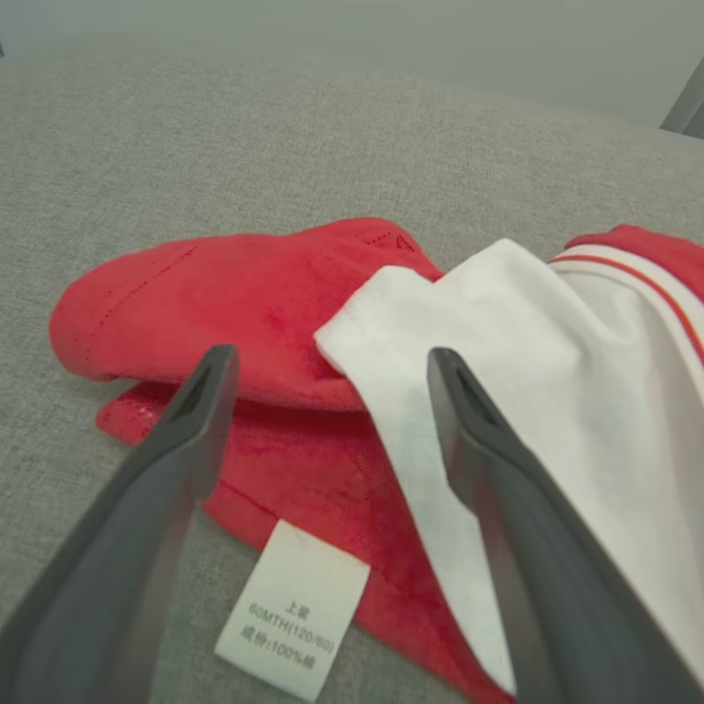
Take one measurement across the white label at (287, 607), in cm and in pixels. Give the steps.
Physical size: about 2.7 cm
Edges: (245, 586), (344, 636)
Size in pixels = sqrt((344 - 245)^2 + (636 - 586)^2) = 111 px
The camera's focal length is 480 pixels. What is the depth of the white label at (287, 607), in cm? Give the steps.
Depth = focal length * physical size / size in pixels = 480 * 2.7 / 111 = 11.7 cm
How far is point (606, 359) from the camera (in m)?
0.125
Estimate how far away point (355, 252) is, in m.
0.161
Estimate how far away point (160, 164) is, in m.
0.230
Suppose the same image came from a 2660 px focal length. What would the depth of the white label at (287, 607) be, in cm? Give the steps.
Depth = focal length * physical size / size in pixels = 2660 * 2.7 / 111 = 64.7 cm
